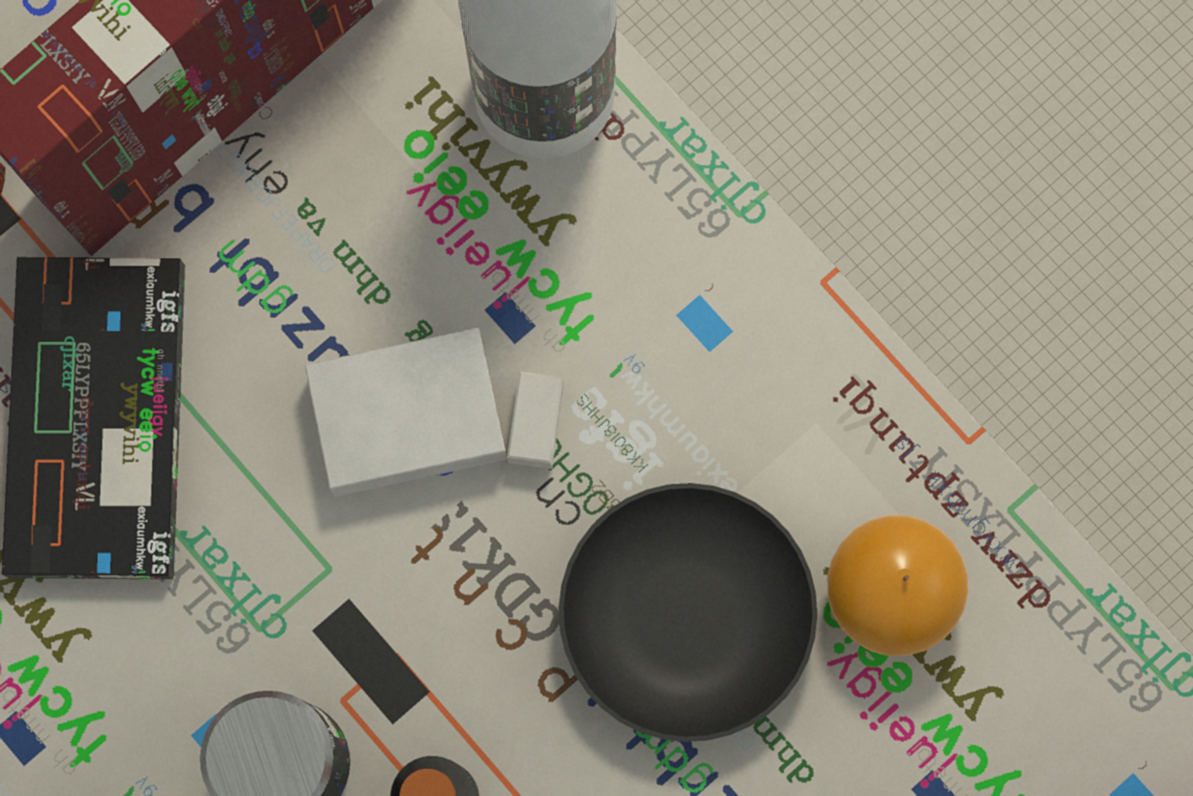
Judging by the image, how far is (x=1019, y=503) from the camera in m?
1.55

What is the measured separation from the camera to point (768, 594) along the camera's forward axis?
5.042ft

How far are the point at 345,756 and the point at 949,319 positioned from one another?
1.01 metres

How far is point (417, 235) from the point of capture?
5.196ft

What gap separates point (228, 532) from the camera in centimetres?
155.2

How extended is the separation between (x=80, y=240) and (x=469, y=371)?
0.25 m

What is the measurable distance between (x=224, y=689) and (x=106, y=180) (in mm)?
311

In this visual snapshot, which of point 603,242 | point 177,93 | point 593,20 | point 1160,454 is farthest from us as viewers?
point 1160,454

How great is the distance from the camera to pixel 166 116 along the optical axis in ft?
4.87

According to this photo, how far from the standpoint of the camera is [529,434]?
1536 millimetres

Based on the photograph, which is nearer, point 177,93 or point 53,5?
point 177,93

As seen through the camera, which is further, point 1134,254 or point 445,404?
point 1134,254

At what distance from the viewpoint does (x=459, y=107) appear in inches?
62.90

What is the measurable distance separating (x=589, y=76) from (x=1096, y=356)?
1.01m

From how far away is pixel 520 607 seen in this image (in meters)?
1.54

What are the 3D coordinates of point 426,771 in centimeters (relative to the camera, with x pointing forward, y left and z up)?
(140.7, 9.3, -20.5)

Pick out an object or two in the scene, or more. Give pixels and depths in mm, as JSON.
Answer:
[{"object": "can", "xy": [274, 748], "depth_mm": 1421}, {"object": "box", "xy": [94, 418], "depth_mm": 1543}]

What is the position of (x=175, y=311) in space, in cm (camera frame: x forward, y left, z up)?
(155.4, 25.5, 5.2)
